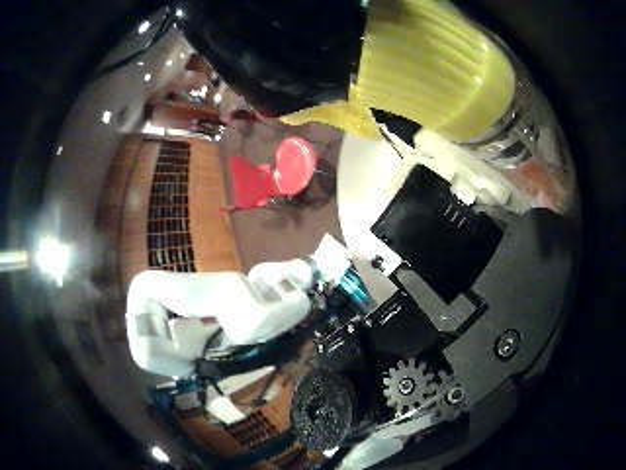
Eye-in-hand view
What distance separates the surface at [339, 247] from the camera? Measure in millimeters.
approx. 548 millimeters

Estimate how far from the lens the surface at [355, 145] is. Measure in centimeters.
approx. 41.6 centimeters

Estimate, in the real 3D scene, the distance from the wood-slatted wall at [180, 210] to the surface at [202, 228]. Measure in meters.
approx. 0.474 meters

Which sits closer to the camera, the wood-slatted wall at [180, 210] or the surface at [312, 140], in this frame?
the surface at [312, 140]

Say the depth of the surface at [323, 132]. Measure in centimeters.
approx. 126.9 centimeters

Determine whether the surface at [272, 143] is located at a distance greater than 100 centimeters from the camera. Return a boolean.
true

